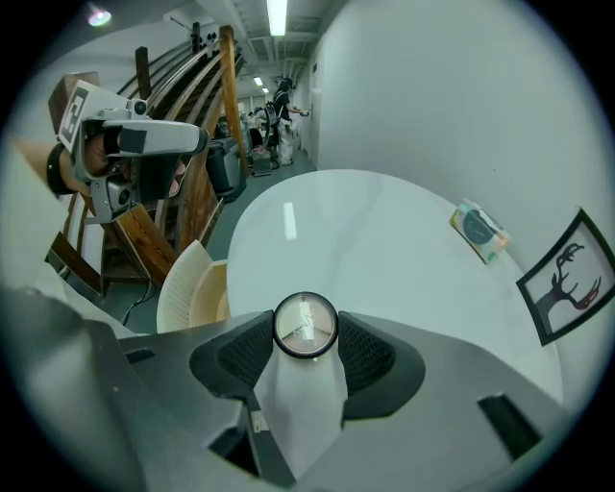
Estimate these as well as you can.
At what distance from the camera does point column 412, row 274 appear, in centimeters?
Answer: Approx. 16.1 centimeters
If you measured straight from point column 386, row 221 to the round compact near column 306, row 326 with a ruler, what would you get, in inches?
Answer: Approx. 8.6 inches
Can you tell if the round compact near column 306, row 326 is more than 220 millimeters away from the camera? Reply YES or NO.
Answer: NO
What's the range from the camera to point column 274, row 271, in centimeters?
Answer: Approx. 16.6 centimeters
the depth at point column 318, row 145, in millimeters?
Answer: Approx. 2080 millimeters
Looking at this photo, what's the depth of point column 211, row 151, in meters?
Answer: Approx. 1.226 meters
